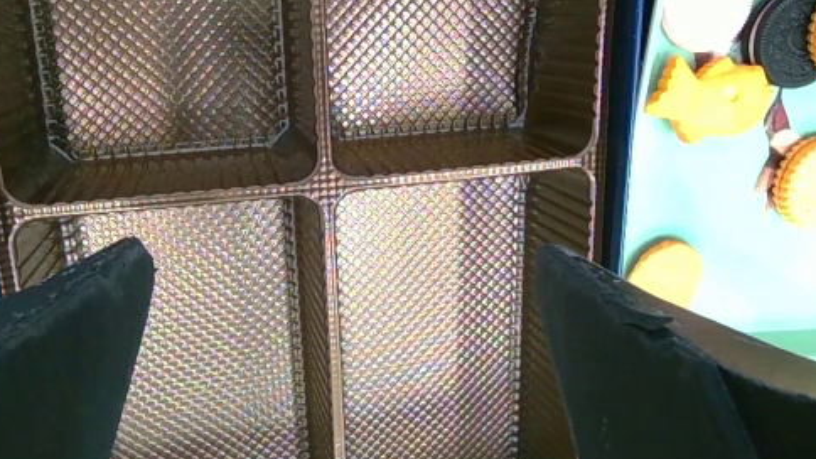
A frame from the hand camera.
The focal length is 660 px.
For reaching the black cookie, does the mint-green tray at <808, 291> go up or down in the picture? up
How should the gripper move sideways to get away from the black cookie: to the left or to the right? left
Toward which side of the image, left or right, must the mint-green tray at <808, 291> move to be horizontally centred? left
